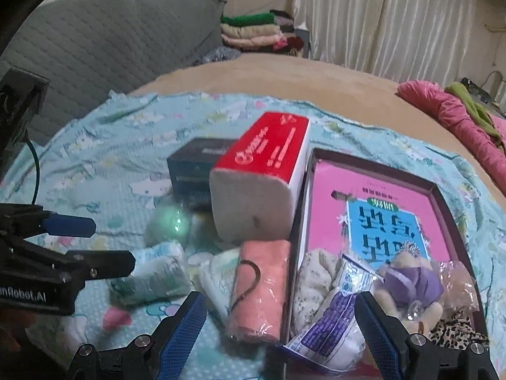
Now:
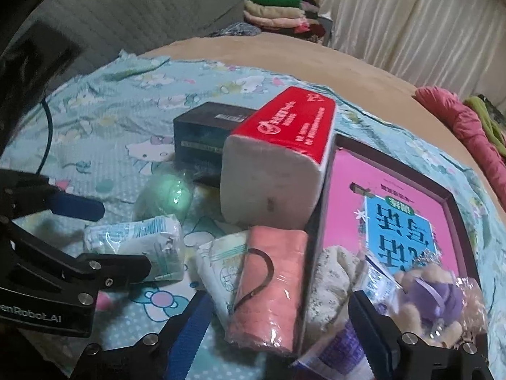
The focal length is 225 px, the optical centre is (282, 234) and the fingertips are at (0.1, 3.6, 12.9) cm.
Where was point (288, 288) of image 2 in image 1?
[273, 288]
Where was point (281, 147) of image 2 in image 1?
[254, 174]
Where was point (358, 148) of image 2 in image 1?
[337, 158]
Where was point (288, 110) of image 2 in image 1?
[262, 137]
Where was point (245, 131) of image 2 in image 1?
[224, 163]
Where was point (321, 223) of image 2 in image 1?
[301, 231]
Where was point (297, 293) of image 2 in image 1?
[282, 291]
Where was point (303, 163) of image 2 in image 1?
[273, 185]
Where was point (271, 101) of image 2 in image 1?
[248, 130]
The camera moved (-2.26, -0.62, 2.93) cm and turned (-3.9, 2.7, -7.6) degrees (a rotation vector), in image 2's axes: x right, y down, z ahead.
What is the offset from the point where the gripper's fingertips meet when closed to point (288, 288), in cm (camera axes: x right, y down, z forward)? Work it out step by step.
Match in image 1: (273, 288)
Lens distortion: small
Corrected for the turn = (273, 288) rotated by (3.9, -2.7, 7.6) degrees = (257, 270)
Shift in x = 257 - 288 = -31 px
Pixels from centre = 257 - 282 = -25 px
Depth = (focal length * move right - pixels from centre * move ahead) / shift = (225 * (-2.26) - (-25) * 2.93) / (-31) = (-508.5 - (-73.25)) / (-31) = -435.25 / (-31) = 14.0 cm
Right of the camera = (x - centre x) * depth / focal length = (288 - 282) * 14.0 / 225 = 0.4 cm
Down from the camera = (y - centre y) * depth / focal length = (288 - 234) * 14.0 / 225 = 3.4 cm
From the fingertips = (right, down, depth) - fingertips = (0.4, 3.4, 14.0) - (0.1, 3.6, 12.9) = (0.3, -0.2, 1.1) cm
Would the fingertips close on that exact spot? maybe
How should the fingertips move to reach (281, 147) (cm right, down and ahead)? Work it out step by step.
Match in image 1: (254, 174)
Lens distortion: small
Corrected for the turn = (254, 174) rotated by (3.9, -2.7, 7.6) degrees = (252, 153)
Shift in x = 252 - 281 = -29 px
Pixels from centre = 252 - 282 = -30 px
Depth = (focal length * move right - pixels from centre * move ahead) / shift = (225 * (-2.26) - (-30) * 2.93) / (-29) = (-508.5 - (-87.9)) / (-29) = -420.6 / (-29) = 14.5 cm
Right of the camera ~ -0.1 cm
Down from the camera ~ -5.9 cm
From the fingertips = (right, down, depth) - fingertips = (-0.1, -5.9, 14.5) - (0.1, 3.6, 12.9) = (-0.2, -9.5, 1.6) cm
Would the fingertips close on that exact spot? no
